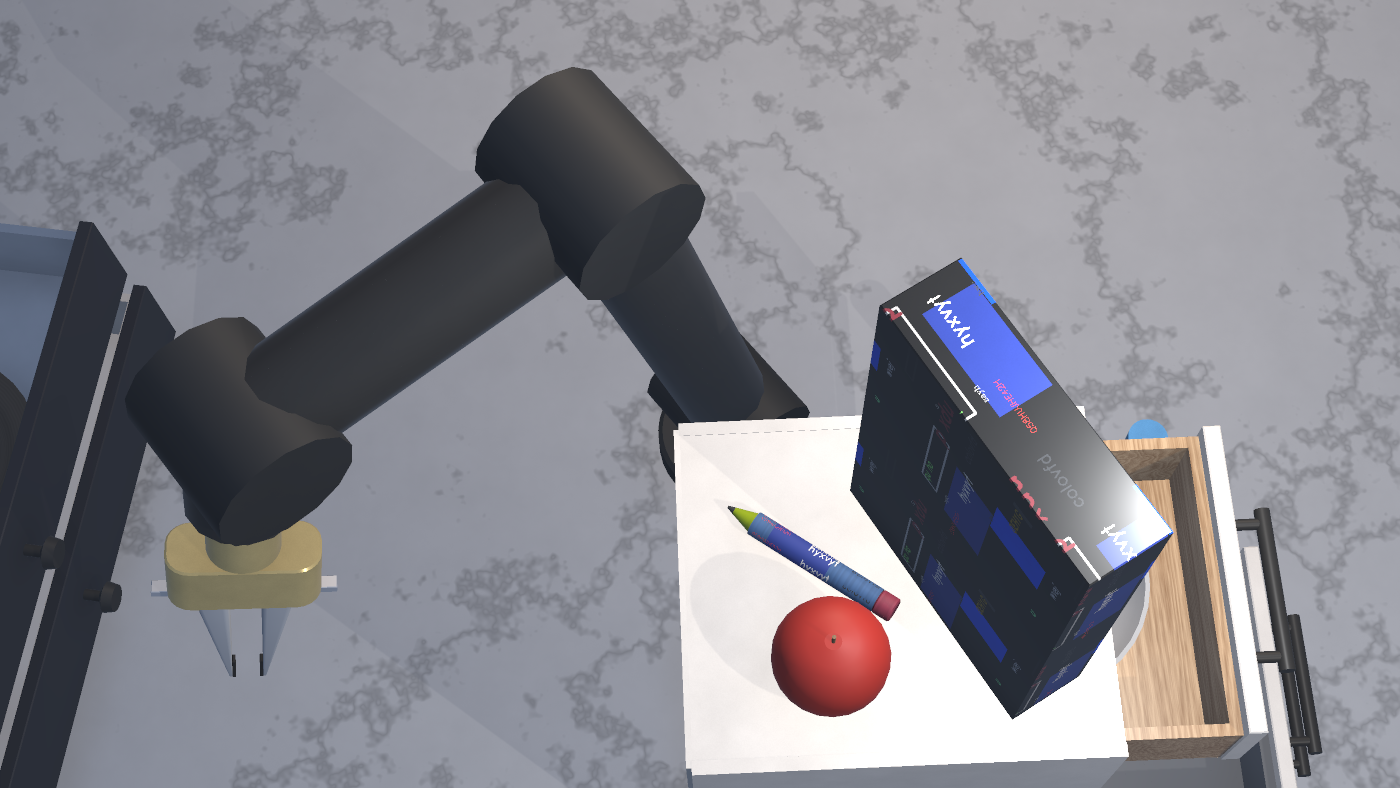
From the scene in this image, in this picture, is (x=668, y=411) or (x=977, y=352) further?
(x=668, y=411)

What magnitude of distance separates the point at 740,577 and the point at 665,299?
0.200 meters

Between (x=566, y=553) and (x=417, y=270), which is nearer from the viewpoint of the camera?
(x=417, y=270)

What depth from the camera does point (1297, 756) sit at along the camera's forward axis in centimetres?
159.7

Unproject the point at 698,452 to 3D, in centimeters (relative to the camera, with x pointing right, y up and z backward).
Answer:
(-0.1, -3.9, -127.4)

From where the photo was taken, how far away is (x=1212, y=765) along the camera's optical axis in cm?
154.6

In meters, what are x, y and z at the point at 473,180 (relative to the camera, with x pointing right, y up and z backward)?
(-0.224, 0.211, -1.886)

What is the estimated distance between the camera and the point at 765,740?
1.197 meters

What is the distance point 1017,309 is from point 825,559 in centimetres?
66.2

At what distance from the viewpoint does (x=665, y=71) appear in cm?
193.1

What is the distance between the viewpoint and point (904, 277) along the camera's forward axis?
1836mm

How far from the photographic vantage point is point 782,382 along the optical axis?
1.661 meters

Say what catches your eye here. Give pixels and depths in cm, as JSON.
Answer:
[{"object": "box", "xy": [996, 490], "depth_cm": 98.7}]

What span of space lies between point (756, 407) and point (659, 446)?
15.9 cm

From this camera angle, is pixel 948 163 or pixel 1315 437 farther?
pixel 948 163

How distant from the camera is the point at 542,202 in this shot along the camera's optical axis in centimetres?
114.2

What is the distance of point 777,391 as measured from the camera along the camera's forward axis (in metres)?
1.642

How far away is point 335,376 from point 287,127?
32.30 inches
